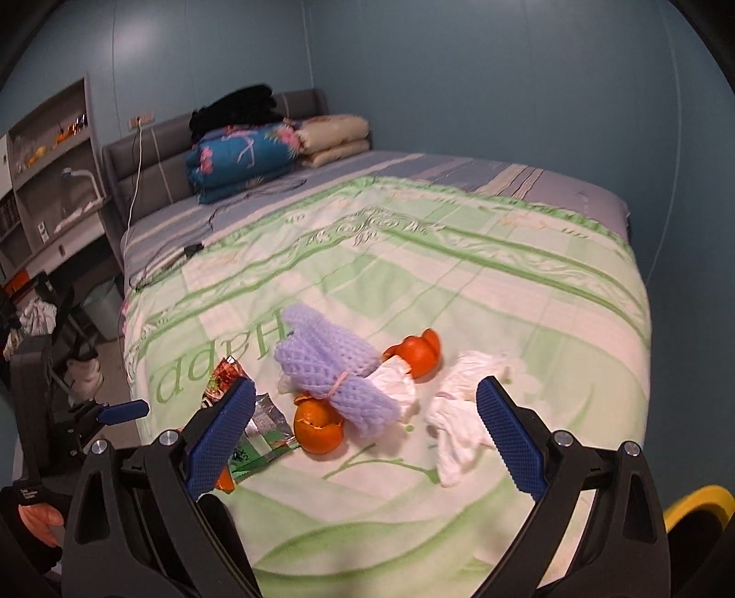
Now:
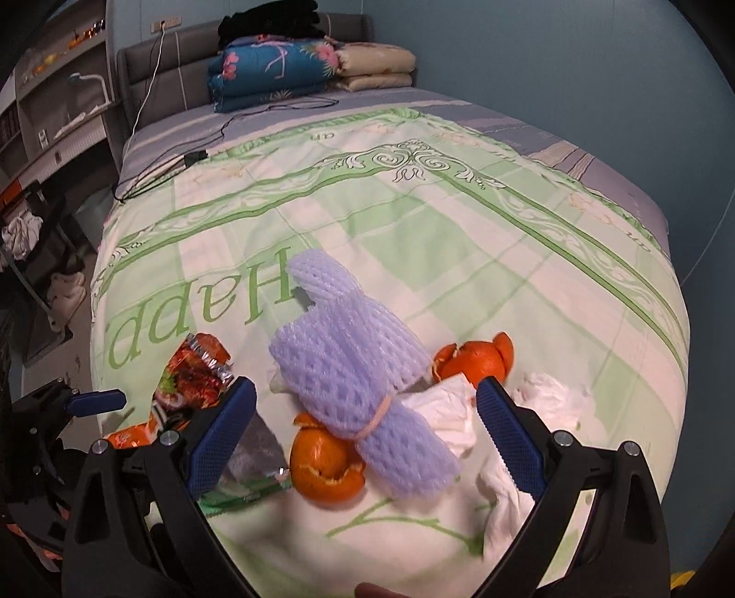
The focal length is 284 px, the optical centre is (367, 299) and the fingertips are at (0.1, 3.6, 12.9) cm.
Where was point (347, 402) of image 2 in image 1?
[319, 374]
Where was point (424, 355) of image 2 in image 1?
[371, 350]
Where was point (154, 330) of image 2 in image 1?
[192, 373]
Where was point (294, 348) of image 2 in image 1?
[287, 351]
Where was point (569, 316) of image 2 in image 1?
[498, 309]
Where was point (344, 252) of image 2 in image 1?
[320, 304]
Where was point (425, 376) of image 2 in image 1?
[376, 364]
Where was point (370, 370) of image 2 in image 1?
[331, 355]
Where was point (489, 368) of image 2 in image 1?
[420, 352]
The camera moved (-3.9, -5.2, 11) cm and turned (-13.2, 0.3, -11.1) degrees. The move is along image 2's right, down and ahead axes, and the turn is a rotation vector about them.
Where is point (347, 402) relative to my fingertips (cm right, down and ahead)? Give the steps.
Match in image 1: (319, 374)
Lens distortion: small
Corrected for the turn = (319, 374) rotated by (13.2, -0.3, 11.1) degrees = (312, 297)
Disparity in y = 297 − 402 = -105 px
Pixels from centre = 297 − 299 = -2 px
Depth = (focal length × move down − pixels from centre × move ahead) / disparity = (284 × (-5.2) − (-2) × 11) / (-105) = (-1476.8 − (-22)) / (-105) = -1454.8 / (-105) = 13.9 cm
Right of the camera ≈ -1.0 cm
Down from the camera ≈ 5.3 cm
From the fingertips = (right, down, depth) − fingertips = (-1.0, 5.3, 13.9) − (0.1, 3.6, 12.9) = (-1.1, 1.7, 1.0) cm
If I closed now, would that point be between the fingertips? no
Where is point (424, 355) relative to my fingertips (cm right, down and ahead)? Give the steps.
Match in image 1: (371, 350)
Lens distortion: small
Corrected for the turn = (371, 350) rotated by (13.2, -0.3, 11.1) degrees = (366, 284)
Disparity in y = 284 − 355 = -71 px
Pixels from centre = 284 − 299 = -15 px
Depth = (focal length × move down − pixels from centre × move ahead) / disparity = (284 × (-5.2) − (-15) × 11) / (-71) = (-1476.8 − (-165)) / (-71) = -1311.8 / (-71) = 18.5 cm
Right of the camera ≈ 3.9 cm
Down from the camera ≈ 3.8 cm
From the fingertips = (right, down, depth) − fingertips = (3.9, 3.8, 18.5) − (0.1, 3.6, 12.9) = (3.8, 0.2, 5.6) cm
If I closed now, would that point be between the fingertips? no
